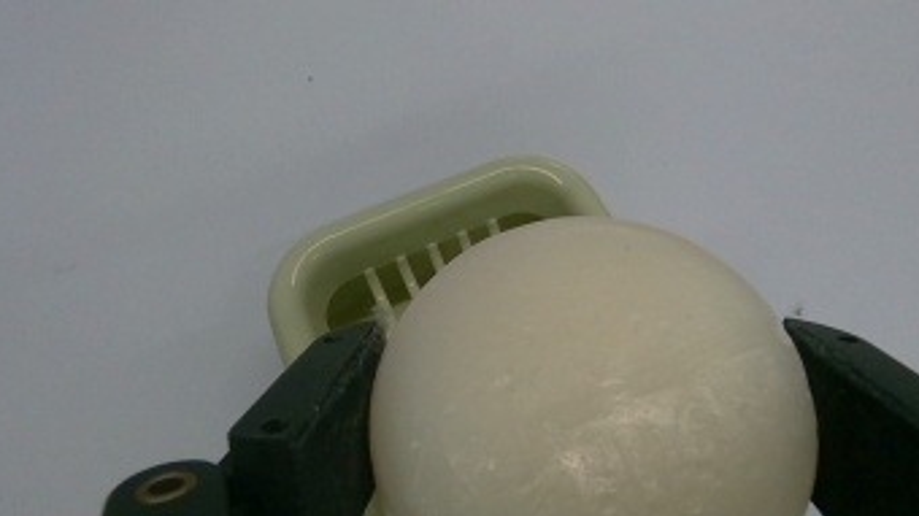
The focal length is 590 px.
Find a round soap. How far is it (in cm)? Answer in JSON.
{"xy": [595, 439], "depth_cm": 7.1}
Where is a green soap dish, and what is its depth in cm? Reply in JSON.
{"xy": [352, 271], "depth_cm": 14.8}
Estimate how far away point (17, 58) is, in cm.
20.6
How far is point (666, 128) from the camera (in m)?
0.198
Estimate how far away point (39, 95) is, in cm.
19.9
